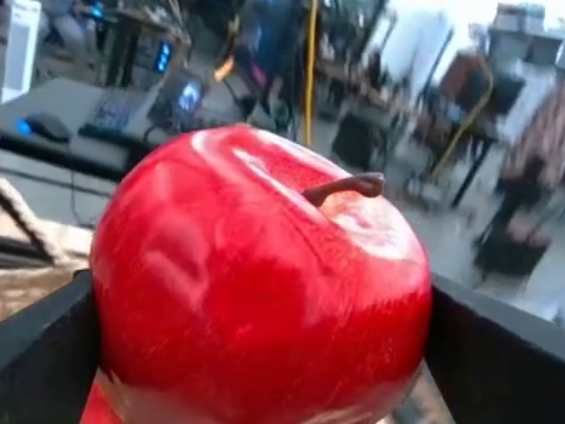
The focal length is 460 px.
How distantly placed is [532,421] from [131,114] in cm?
125.9

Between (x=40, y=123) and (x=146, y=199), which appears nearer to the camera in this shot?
(x=146, y=199)

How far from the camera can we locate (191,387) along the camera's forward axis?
0.261 ft

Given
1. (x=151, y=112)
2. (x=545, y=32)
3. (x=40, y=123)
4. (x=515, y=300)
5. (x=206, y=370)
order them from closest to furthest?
(x=206, y=370)
(x=40, y=123)
(x=151, y=112)
(x=515, y=300)
(x=545, y=32)

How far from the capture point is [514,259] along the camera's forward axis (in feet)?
13.31

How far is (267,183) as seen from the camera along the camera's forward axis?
0.09 m

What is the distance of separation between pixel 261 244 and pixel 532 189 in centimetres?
500.0

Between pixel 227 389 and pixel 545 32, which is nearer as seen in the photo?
pixel 227 389

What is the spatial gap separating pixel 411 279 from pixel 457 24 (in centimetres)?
536.0

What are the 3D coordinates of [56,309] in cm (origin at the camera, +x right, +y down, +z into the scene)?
(-4.1, 1.8, 7.9)

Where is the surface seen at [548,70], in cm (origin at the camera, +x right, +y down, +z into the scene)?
(236.8, -127.4, 449.1)

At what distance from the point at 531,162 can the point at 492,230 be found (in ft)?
3.16

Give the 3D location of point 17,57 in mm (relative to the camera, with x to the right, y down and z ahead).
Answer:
(-1653, -967, 2687)

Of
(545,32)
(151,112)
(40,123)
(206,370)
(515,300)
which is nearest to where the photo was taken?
(206,370)

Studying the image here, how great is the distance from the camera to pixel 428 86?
5.03 m

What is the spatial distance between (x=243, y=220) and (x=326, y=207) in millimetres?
20

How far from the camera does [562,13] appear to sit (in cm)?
441.9

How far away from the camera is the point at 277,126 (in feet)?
4.84

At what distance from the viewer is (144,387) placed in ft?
0.27

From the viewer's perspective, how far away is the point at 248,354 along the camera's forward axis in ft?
0.26

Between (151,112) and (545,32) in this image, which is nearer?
(151,112)

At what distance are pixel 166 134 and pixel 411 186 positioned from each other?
449.7 cm

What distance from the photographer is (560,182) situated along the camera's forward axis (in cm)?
441.1
